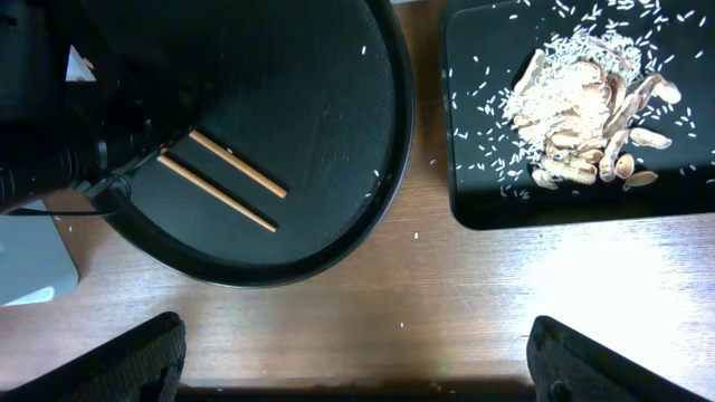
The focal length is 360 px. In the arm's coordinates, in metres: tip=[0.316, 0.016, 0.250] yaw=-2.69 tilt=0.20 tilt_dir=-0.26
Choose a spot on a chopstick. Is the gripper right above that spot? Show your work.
Chopstick: at (251, 172)
Going straight down, the gripper lands at: (397, 160)
Error right in the picture ≈ -0.145 m
Error up in the picture ≈ -0.019 m
Picture right, in the arm's axes = (cos(yaw), sin(yaw)) = (cos(-2.69), sin(-2.69)) = (-0.900, -0.436)
Picture up, in the arm's axes = (-sin(yaw), cos(yaw)) = (0.436, -0.900)
Move = error right * picture right + error up * picture up = -0.145 * (-0.900, -0.436) + (-0.019) * (0.436, -0.900) = (0.122, 0.080) m
Target = tip + move = (0.316, 0.016) + (0.122, 0.080) = (0.438, 0.096) m
Distance to move = sqrt(0.122^2 + 0.080^2) = 0.146 m
Lined up (within 0.02 m)? 0.146 >= 0.02, so no
